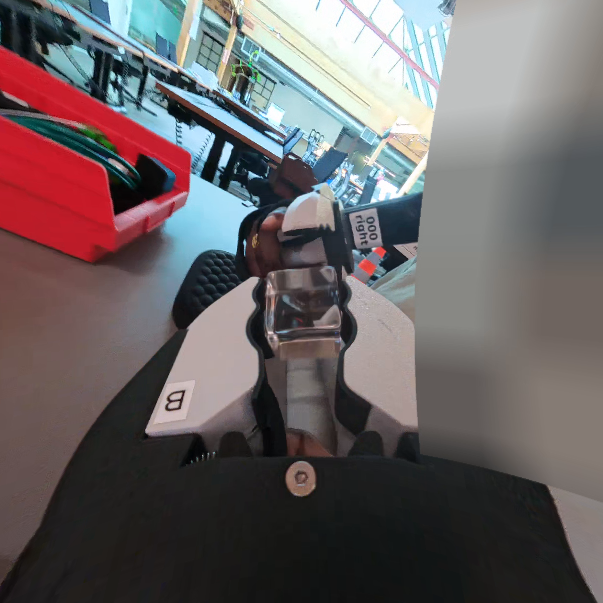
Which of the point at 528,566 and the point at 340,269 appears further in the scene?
the point at 340,269

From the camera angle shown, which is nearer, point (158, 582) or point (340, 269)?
point (158, 582)

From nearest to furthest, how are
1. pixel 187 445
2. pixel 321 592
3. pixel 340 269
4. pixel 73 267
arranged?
1. pixel 321 592
2. pixel 187 445
3. pixel 340 269
4. pixel 73 267

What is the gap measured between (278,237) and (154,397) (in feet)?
0.56

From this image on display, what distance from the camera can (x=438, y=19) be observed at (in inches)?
112.00

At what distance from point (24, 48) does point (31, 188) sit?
3542 mm

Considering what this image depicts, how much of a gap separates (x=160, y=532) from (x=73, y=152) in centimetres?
26.3

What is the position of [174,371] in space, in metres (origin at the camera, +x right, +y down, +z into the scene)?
(-0.037, 0.020, 0.077)

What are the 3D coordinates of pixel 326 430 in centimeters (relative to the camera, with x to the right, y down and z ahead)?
(2.3, 11.7, 23.7)

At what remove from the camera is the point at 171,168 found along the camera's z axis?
385 millimetres

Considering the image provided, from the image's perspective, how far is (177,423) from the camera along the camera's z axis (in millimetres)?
64

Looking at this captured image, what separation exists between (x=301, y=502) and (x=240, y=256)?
241 mm

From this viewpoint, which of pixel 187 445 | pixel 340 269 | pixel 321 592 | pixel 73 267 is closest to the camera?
pixel 321 592

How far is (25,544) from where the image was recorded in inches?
4.59

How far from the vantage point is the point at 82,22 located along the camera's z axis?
216.2cm

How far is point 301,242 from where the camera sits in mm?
228

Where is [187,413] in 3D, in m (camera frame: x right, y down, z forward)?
(-0.028, 0.028, 0.065)

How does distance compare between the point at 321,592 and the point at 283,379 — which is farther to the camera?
the point at 283,379

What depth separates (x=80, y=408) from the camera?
16.5 centimetres

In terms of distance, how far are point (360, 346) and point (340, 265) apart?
15.3cm

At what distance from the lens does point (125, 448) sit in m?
0.06

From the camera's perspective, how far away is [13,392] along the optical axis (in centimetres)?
15.5
